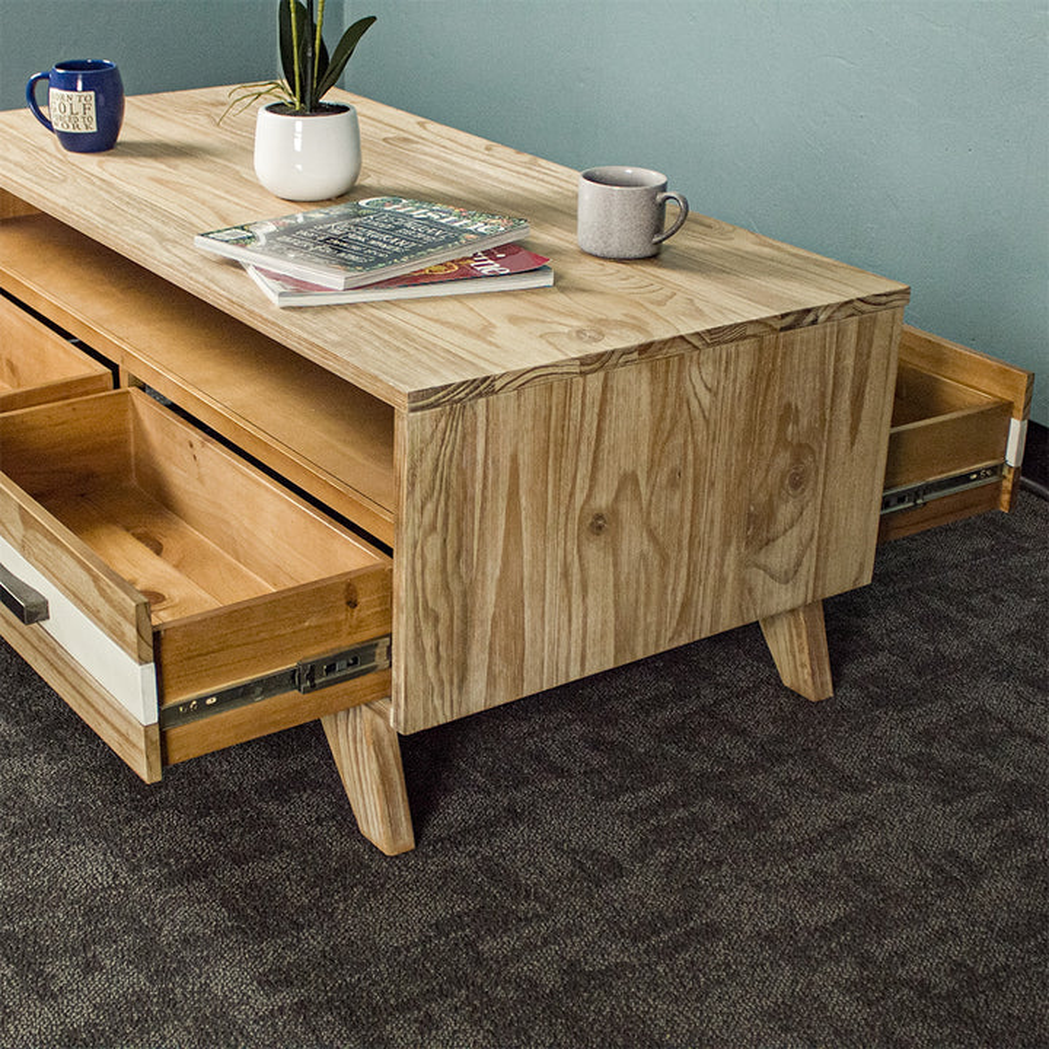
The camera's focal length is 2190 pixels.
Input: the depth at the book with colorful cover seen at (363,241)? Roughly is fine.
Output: 221 centimeters.
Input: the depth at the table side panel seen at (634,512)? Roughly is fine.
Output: 208 centimeters.
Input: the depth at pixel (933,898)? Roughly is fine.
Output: 210 centimeters.
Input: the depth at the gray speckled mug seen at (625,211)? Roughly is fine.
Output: 223 centimeters.
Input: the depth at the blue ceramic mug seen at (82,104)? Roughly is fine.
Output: 256 centimeters.
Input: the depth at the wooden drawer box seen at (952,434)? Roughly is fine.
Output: 232 centimeters.
